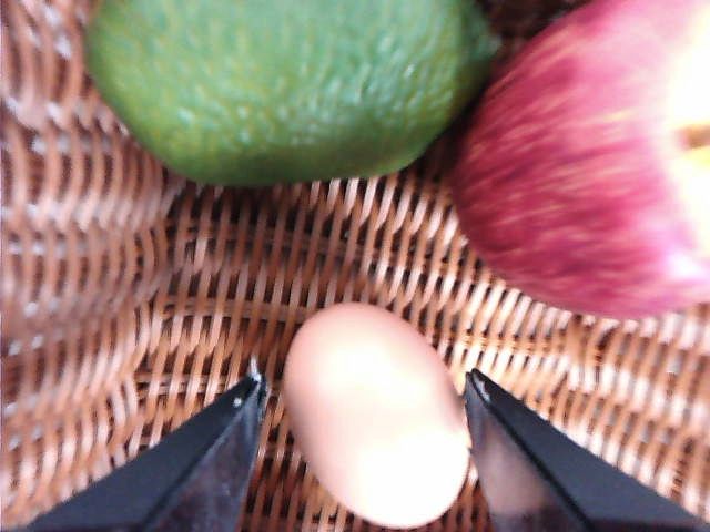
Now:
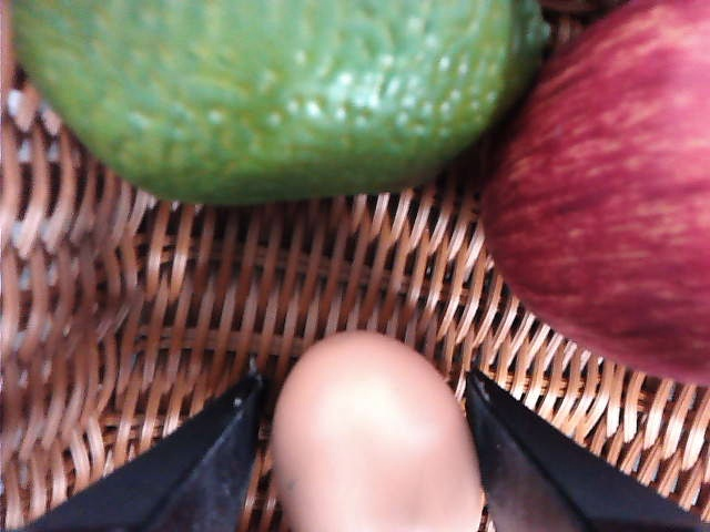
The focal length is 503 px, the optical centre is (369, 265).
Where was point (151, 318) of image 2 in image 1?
[178, 289]
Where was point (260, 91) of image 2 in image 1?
[275, 92]
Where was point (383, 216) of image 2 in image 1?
[372, 201]
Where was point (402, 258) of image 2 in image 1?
[389, 237]
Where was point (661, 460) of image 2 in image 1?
[616, 407]
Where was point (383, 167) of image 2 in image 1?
[368, 151]
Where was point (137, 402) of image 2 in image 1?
[165, 362]
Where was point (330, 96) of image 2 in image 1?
[325, 97]
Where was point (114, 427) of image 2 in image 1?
[146, 384]
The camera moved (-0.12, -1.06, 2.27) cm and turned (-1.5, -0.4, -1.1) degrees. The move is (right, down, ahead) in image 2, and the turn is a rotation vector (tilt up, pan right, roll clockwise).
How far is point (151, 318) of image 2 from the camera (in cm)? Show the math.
Same point in image 1: (178, 289)
Lens distortion: small
With the camera's turn undone = (178, 289) rotated by (1.5, 0.4, 1.1) degrees = (182, 272)
Disparity in y = 272 - 318 = -46 px
Pixels from centre = 272 - 265 = 7 px
Depth = (focal length * move down - pixels from centre * move ahead) / disparity = (503 * (-1.06) - 7 * 2.27) / (-46) = (-533.18 - 15.89) / (-46) = -549.07 / (-46) = 11.9 cm
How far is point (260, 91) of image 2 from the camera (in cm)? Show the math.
Same point in image 1: (275, 92)
Lens distortion: small
With the camera's turn undone = (275, 92) rotated by (1.5, 0.4, 1.1) degrees = (281, 76)
Disparity in x = 281 - 260 = 21 px
Pixels from centre = 281 - 369 = -88 px
Depth = (focal length * move right - pixels from centre * move ahead) / disparity = (503 * (-0.12) - (-88) * 2.27) / 21 = (-60.36 - (-199.76)) / 21 = 139.4 / 21 = 6.6 cm
